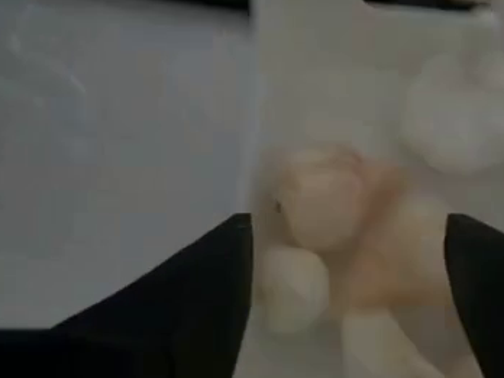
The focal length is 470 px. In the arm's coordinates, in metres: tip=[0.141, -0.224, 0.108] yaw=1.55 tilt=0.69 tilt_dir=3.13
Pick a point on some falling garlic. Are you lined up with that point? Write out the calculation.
Falling garlic: pixel (328, 202)
Spot straight below the gripper: (339, 264)
Gap right in the image ~ -0.004 m
Gap up in the image ~ 0.022 m
Image right, in the arm's axes = (cos(yaw), sin(yaw)) = (cos(1.55), sin(1.55)) = (0.021, 1.000)
Image up, in the arm's axes = (-sin(yaw), cos(yaw)) = (-1.000, 0.021)
Move = gap right * image right + gap up * image up = -0.004 * (0.021, 1.000) + 0.022 * (-1.000, 0.021) = (-0.022, -0.004) m
New position = tip + move = (0.141, -0.224) + (-0.022, -0.004) = (0.119, -0.228) m
Distance to move = sqrt((-0.022)**2 + (-0.004)**2) = 0.022 m
Lined up (within 0.02 m)? 0.022 >= 0.02, so no
